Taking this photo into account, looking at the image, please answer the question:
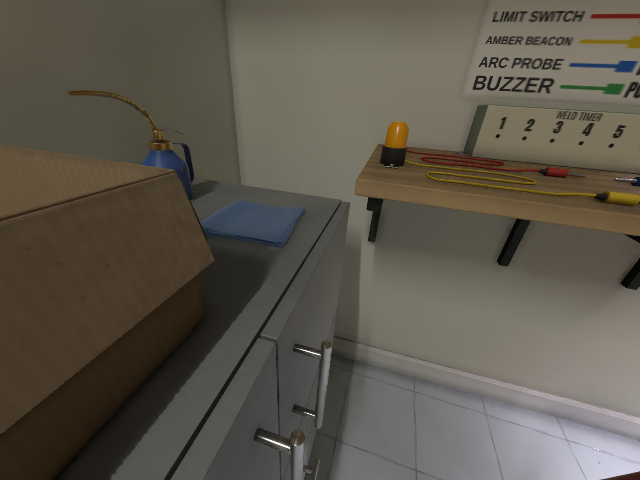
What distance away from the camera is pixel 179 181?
177 millimetres

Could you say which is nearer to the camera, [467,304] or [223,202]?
[223,202]

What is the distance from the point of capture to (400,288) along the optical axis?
2.967ft

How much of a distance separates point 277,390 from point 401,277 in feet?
2.30

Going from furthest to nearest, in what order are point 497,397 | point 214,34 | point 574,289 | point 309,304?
point 497,397, point 574,289, point 214,34, point 309,304

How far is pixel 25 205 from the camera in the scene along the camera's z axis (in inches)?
9.46

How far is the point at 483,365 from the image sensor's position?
3.139 feet

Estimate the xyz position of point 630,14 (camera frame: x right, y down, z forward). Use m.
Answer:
(0.599, -0.435, 0.486)

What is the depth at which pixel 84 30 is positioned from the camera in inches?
15.35

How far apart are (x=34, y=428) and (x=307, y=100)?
770 millimetres

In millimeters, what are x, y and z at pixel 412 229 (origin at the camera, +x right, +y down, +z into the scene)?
(292, -33, 796)

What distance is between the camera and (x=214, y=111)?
696 millimetres

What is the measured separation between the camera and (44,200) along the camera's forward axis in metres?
0.23

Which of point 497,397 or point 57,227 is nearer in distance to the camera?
point 57,227

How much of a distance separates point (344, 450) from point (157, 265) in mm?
962

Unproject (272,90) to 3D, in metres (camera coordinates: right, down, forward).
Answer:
(-0.137, -0.430, 0.725)

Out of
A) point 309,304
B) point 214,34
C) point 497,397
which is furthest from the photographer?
point 497,397

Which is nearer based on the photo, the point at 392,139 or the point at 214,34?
the point at 392,139

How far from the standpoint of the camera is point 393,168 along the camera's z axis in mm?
427

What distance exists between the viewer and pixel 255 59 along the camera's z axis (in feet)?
2.30

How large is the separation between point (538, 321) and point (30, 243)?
1127 millimetres

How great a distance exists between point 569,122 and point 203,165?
850 millimetres

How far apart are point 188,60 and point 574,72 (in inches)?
33.67
